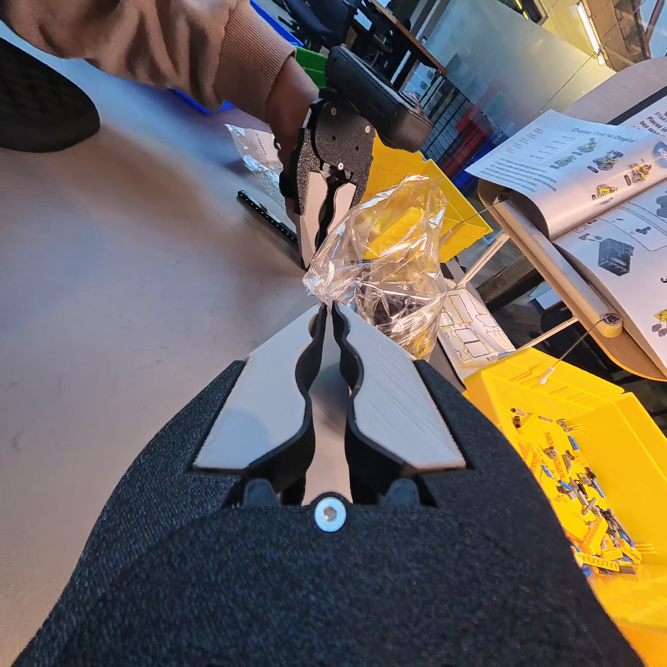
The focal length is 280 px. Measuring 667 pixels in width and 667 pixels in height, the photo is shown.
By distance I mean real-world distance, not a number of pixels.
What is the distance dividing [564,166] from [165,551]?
456 millimetres

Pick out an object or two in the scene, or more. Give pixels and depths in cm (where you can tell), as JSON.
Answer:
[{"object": "long black beam", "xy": [267, 216], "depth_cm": 34.6}, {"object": "brown sleeve", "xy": [173, 47], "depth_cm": 24.8}, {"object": "clear plastic bag", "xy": [382, 260]}, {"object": "yellow bin", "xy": [577, 469], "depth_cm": 40.5}, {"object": "small bag", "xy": [256, 151], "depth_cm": 39.8}, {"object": "sticker sheet", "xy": [465, 332], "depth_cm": 43.8}]

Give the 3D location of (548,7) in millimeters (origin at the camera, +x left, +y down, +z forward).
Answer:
(-2599, -3955, 3391)

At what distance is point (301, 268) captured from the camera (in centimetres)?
33.3

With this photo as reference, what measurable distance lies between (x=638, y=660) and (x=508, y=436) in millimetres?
278

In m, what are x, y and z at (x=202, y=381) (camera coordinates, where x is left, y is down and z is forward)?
(0.095, 0.035, 0.204)

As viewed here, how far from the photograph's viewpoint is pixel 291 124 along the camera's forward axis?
28.7 cm

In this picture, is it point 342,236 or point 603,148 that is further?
point 603,148

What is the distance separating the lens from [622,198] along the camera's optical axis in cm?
29.9

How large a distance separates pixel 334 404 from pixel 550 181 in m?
0.344

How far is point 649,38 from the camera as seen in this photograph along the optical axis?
2.819m

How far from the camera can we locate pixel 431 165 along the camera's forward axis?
586 millimetres

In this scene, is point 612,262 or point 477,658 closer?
point 477,658

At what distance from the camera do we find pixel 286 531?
0.161 ft

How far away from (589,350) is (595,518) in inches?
74.48

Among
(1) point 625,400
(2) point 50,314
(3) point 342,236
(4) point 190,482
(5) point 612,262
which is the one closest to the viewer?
(4) point 190,482

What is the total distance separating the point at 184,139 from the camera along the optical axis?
1.150ft

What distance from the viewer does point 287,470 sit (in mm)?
70
